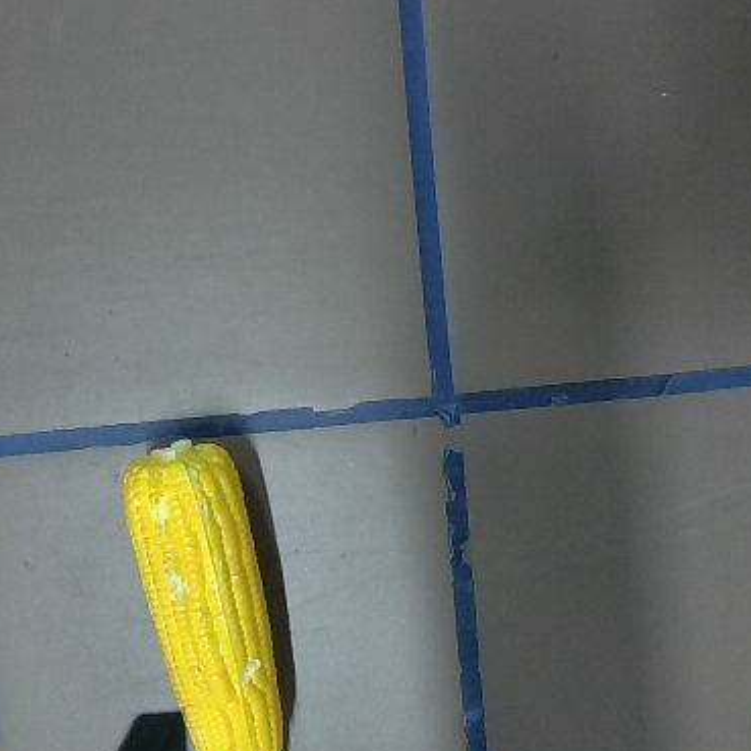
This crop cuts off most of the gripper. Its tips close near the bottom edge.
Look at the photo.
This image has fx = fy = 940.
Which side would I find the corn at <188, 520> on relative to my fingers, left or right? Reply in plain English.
To center on the corn at <188, 520>, the arm must translate left.
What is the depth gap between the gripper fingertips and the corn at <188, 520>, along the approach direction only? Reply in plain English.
Counting only the direction the gripper points, the corn at <188, 520> is ahead of the jaw tips by 24.1cm.
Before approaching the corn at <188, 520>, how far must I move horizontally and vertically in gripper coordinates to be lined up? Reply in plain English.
The alignment correction needed for the corn at <188, 520> in the gripper's own frame is 10.2cm left and 2.5cm down.
